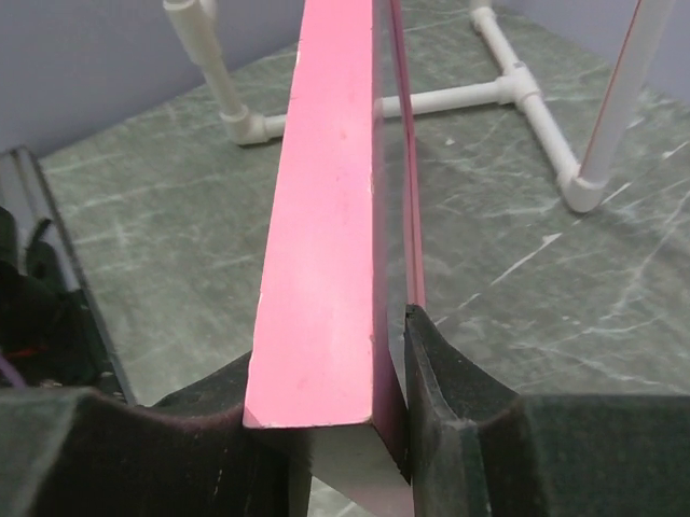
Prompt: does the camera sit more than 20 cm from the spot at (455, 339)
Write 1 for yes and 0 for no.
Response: 1

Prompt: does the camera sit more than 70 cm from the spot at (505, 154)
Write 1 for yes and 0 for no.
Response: 0

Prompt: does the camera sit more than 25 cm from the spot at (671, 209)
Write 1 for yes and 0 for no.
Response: 1

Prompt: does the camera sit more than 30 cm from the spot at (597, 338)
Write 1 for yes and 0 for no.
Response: 1

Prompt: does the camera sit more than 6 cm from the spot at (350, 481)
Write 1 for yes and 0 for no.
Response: 1

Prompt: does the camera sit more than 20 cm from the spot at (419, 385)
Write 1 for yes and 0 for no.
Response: 0

